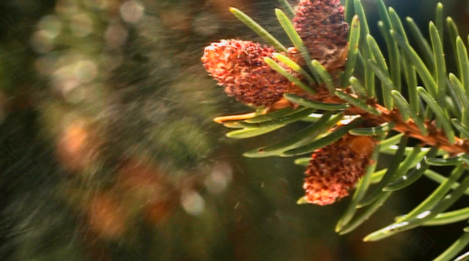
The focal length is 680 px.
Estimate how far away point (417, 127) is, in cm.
13.3
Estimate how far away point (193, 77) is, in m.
0.130
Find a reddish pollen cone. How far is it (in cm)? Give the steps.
Pixel: (337, 168)
Endpoints: (306, 200), (369, 137)
Size in pixels = √((369 - 306)² + (200 - 137)²) = 89 px
Physical size ≈ 1.7 cm
Distance = focal length × physical size / size in pixels = 680 × 1.7 / 89 = 13.0 cm
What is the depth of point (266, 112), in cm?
12.4
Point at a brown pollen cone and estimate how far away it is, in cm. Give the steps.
Pixel: (246, 72)
Endpoints: (206, 48), (299, 93)
Size in pixels = √((299 - 206)² + (93 - 48)²) = 103 px
Physical size ≈ 1.8 cm
Distance = focal length × physical size / size in pixels = 680 × 1.8 / 103 = 11.9 cm
